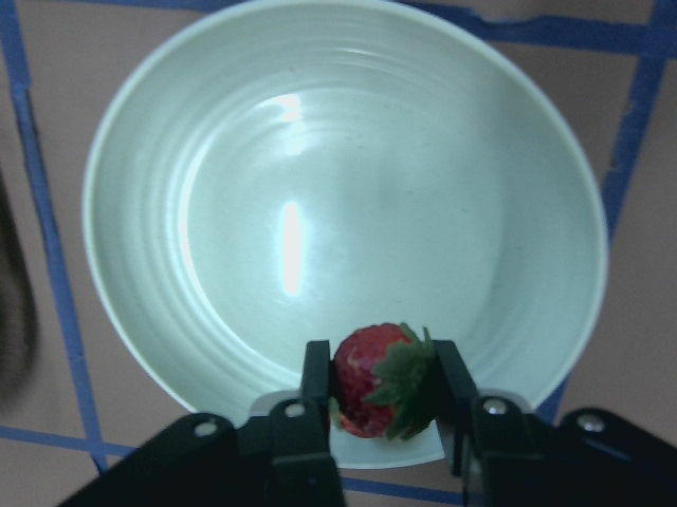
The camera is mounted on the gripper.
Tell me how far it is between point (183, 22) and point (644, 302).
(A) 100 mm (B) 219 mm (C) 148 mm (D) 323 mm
(B)
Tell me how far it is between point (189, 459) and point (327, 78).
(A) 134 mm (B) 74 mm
(A)
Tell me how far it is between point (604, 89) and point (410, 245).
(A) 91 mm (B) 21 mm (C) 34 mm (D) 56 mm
(A)
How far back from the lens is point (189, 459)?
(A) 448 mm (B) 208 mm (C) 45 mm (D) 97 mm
(D)
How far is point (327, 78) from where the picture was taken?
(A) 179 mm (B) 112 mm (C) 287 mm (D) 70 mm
(A)
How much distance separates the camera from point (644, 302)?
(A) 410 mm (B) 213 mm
(B)
